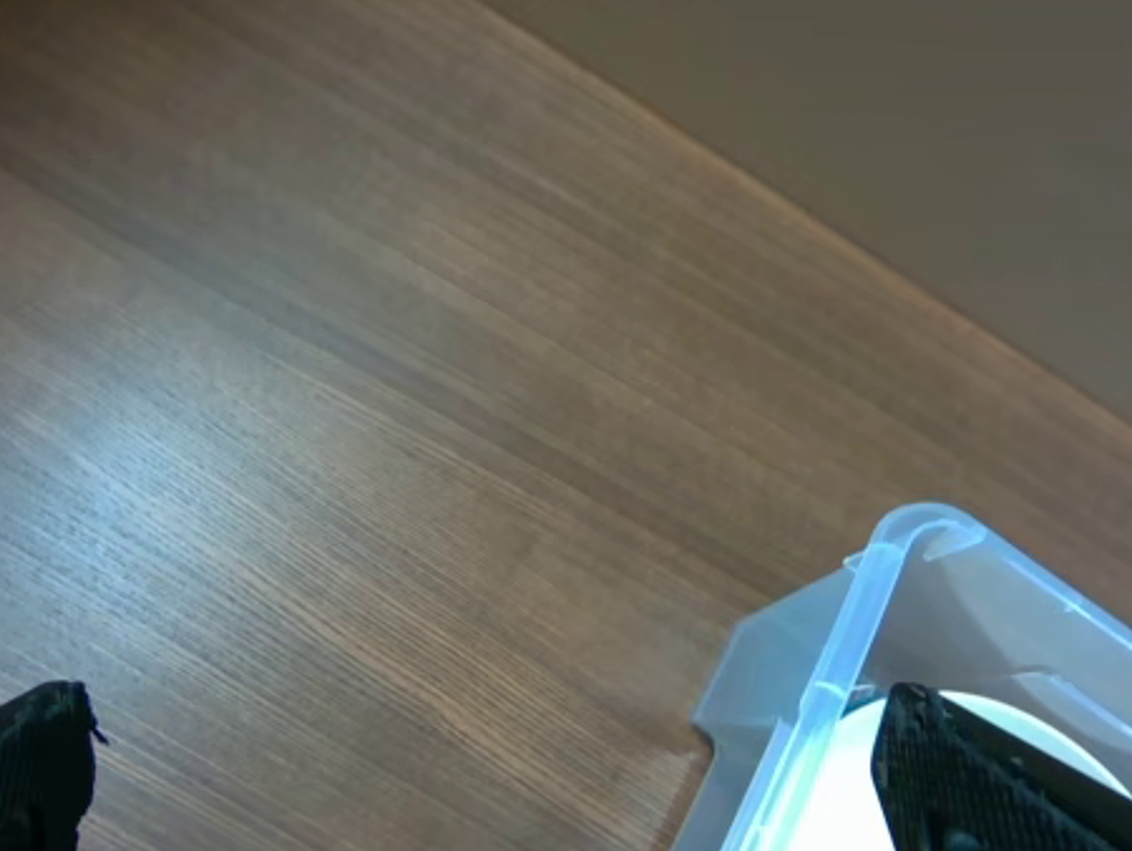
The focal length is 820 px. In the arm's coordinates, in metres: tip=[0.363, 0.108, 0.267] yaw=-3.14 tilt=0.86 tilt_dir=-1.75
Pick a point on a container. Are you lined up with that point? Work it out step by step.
Container: pixel (944, 613)
Spot straight below the gripper: (355, 751)
Gap right in the picture ≈ 0.228 m
Gap up in the picture ≈ 0.054 m
Picture right, in the arm's axes = (cos(yaw), sin(yaw)) = (cos(-3.14), sin(-3.14)) = (-1.000, -0.002)
Picture up, in the arm's axes = (-sin(yaw), cos(yaw)) = (0.002, -1.000)
Move = gap right * picture right + gap up * picture up = 0.228 * (-1.000, -0.002) + 0.054 * (0.002, -1.000) = (-0.228, -0.054) m
Target = tip + move = (0.363, 0.108) + (-0.228, -0.054) = (0.135, 0.054) m
Length of the move = sqrt((-0.228)^2 + (-0.054)^2) = 0.234 m
Lined up (within 0.02 m)? 0.234 >= 0.02, so no
